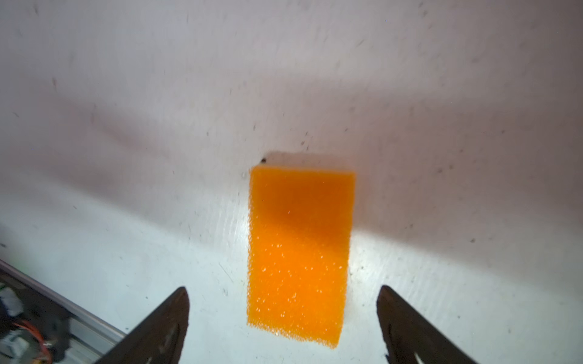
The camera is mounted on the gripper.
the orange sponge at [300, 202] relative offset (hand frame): 1.5 centimeters right, 1.6 centimeters up, 5.1 centimeters forward
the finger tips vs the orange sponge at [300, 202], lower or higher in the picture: lower
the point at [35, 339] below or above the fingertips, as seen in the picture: below
